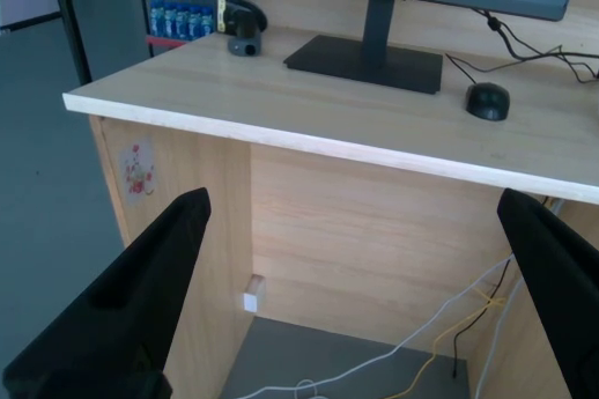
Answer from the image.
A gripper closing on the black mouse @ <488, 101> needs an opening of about 5.0cm.
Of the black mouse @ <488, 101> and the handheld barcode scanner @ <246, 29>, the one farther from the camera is the handheld barcode scanner.
